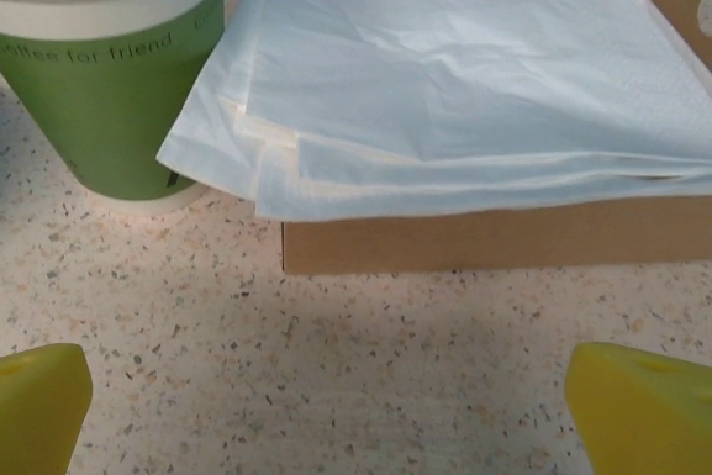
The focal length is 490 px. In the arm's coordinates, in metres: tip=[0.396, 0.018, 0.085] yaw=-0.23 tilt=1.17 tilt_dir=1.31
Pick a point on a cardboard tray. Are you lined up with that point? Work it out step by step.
Cardboard tray: pixel (478, 239)
Going straight down, the gripper lands at: (308, 455)
Offset right in the picture ~ 0.058 m
Offset up in the picture ~ 0.064 m
Picture right, in the arm's axes = (cos(yaw), sin(yaw)) = (cos(-0.23), sin(-0.23)) = (0.974, -0.228)
Picture up, in the arm's axes = (-sin(yaw), cos(yaw)) = (0.228, 0.974)
Move = offset right * picture right + offset up * picture up = 0.058 * (0.974, -0.228) + 0.064 * (0.228, 0.974) = (0.071, 0.049) m
New position = tip + move = (0.396, 0.018) + (0.071, 0.049) = (0.467, 0.067) m
Length of the move = sqrt(0.071**2 + 0.049**2) = 0.086 m
Lined up (within 0.02 m)? 0.086 >= 0.02, so no
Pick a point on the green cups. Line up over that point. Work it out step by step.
Green cups: pixel (95, 48)
Going straight down, the gripper lands at: (308, 455)
Offset right in the picture ~ -0.062 m
Offset up in the picture ~ 0.078 m
Picture right, in the arm's axes = (cos(yaw), sin(yaw)) = (cos(-0.23), sin(-0.23)) = (0.974, -0.228)
Picture up, in the arm's axes = (-sin(yaw), cos(yaw)) = (0.228, 0.974)
Move = offset right * picture right + offset up * picture up = -0.062 * (0.974, -0.228) + 0.078 * (0.228, 0.974) = (-0.043, 0.090) m
New position = tip + move = (0.396, 0.018) + (-0.043, 0.090) = (0.353, 0.108) m
Length of the move = sqrt((-0.043)**2 + 0.090**2) = 0.100 m
Lined up to begin with (within 0.02 m)? 0.100 >= 0.02, so no
